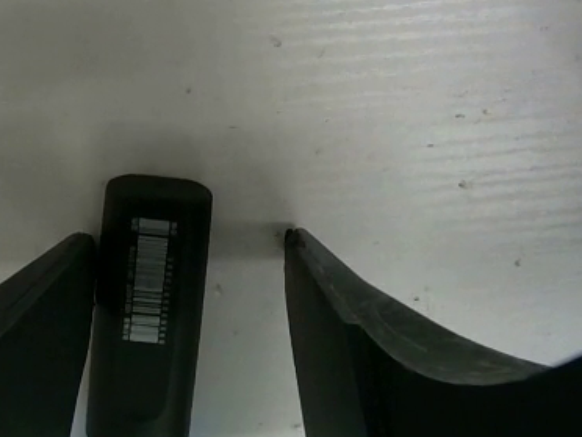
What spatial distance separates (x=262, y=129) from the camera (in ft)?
0.446

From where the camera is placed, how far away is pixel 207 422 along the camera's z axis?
177 millimetres

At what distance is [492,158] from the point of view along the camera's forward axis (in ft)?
0.481

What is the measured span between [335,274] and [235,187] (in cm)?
3.9

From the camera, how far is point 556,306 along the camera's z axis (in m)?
0.170

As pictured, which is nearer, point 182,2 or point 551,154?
point 182,2

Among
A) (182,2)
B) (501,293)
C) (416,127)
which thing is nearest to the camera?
(182,2)

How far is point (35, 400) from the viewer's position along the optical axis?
9.3 centimetres

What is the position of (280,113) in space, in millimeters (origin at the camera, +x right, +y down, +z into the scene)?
(-2, -23, 135)

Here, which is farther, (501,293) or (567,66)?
(501,293)

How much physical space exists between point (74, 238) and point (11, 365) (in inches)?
2.12

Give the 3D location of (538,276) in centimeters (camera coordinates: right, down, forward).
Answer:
(6.1, 1.4, 16.5)

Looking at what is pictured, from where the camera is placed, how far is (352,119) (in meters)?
0.138

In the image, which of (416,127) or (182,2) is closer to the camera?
(182,2)

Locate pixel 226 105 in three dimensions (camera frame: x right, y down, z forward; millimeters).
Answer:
(-14, -24, 132)

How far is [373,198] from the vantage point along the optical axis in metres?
0.148

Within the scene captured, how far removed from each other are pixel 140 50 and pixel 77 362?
0.065 metres

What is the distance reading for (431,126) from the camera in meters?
0.141

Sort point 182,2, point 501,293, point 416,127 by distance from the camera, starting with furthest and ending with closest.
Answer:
point 501,293 → point 416,127 → point 182,2

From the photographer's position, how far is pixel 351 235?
152 millimetres

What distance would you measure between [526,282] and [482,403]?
0.416 ft

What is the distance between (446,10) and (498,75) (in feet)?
0.063

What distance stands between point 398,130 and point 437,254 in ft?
0.115
